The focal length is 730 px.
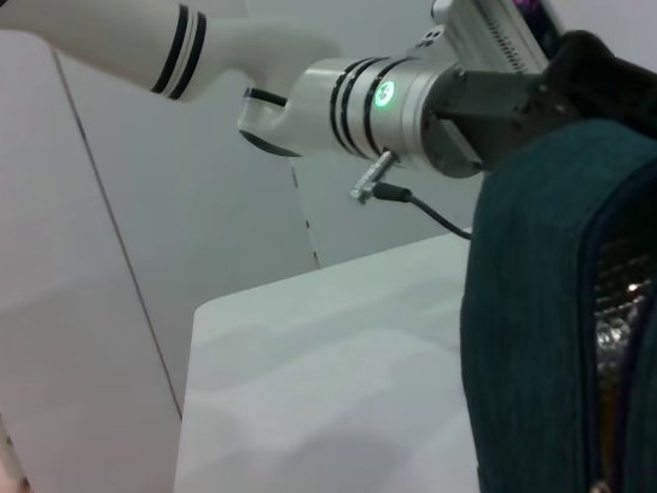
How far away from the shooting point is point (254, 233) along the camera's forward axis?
150.4cm

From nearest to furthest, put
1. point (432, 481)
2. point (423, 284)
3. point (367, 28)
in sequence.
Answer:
point (432, 481), point (423, 284), point (367, 28)

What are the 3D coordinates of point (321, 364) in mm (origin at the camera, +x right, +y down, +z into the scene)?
(-5, 93, 577)

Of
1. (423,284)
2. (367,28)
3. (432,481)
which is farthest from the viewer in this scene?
(367,28)

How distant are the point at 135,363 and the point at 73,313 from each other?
170mm

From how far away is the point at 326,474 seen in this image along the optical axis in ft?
1.432

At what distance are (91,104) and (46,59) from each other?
111 millimetres

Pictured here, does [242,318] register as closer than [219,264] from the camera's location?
Yes

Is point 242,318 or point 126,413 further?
point 126,413

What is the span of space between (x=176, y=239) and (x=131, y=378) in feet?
1.107

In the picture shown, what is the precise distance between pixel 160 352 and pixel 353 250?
1.542ft

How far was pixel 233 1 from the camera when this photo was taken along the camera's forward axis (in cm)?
134.8

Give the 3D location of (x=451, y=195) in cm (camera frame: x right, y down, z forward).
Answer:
(23.4, -9.8, 139.4)

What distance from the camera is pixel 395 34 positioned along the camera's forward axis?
1.343 m

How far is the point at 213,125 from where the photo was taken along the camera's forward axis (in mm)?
1429

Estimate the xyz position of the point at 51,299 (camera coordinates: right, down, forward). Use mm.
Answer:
(-569, 108, 1520)

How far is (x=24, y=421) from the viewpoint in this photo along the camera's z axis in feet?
5.256

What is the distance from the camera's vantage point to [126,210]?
4.846 feet

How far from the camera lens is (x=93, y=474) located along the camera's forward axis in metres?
1.685

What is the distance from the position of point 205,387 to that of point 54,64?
39.77 inches

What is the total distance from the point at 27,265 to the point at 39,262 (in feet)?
0.079

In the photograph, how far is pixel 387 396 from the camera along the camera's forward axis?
1.680 feet
